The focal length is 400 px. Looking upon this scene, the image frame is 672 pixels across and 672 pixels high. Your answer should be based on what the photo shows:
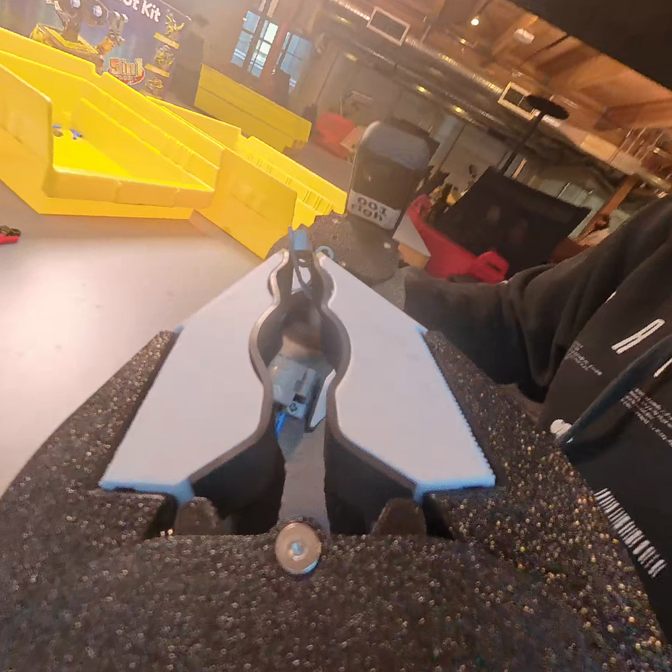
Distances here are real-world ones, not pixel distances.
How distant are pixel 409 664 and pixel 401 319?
0.069m

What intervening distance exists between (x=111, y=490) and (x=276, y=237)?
450mm

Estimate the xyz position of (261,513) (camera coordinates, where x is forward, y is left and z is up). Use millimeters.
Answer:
(216, 40, -91)

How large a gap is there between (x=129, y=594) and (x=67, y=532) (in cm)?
1.7

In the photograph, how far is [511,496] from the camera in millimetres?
68

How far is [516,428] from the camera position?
0.256ft

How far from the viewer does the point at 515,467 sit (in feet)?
0.234

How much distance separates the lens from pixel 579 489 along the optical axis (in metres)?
0.069

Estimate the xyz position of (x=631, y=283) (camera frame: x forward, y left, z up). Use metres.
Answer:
(0.316, -0.224, 0.044)

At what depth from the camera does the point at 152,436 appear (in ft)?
0.233

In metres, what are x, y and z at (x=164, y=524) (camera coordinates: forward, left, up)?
(0.061, 0.026, -0.028)

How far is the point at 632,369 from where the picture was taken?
0.267 metres

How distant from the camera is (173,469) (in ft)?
0.219

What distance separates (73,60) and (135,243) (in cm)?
34.5

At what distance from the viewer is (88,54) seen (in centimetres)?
50.5

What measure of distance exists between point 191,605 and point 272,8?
5.825 metres

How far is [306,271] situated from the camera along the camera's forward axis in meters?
0.171
